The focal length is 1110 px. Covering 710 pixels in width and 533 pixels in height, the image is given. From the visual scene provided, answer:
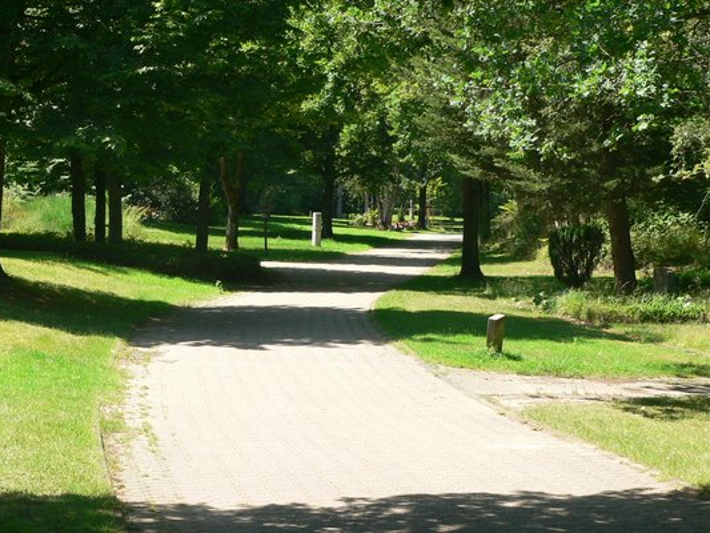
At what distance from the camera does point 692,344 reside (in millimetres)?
19915

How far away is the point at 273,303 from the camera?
83.5ft

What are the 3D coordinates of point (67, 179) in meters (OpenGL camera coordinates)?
(-10.50, 3.18, -40.25)

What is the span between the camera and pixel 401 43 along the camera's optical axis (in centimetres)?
2367

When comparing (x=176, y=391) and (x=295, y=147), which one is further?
(x=295, y=147)

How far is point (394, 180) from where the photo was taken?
6884 cm

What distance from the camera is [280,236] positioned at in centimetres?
5659

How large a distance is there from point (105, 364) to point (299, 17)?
15497mm

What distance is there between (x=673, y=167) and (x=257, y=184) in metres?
31.8

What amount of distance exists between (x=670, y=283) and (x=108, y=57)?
44.3ft

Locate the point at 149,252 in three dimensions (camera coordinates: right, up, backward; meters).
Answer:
(-5.77, 0.39, -31.07)

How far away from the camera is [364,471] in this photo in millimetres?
9657

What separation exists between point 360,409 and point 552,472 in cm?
352

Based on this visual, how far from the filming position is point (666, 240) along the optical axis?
31958mm

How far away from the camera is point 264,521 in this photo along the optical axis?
7799 mm

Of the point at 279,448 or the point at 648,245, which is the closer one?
the point at 279,448

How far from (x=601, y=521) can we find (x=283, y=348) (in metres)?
10.3

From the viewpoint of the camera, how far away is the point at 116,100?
18777 millimetres

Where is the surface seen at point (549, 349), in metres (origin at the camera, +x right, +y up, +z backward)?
(3.22, -1.38, -18.36)

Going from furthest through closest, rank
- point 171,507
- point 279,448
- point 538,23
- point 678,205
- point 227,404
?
point 678,205
point 538,23
point 227,404
point 279,448
point 171,507

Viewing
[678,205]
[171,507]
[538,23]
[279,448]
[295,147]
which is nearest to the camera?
[171,507]

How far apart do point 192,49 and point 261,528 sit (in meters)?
13.9
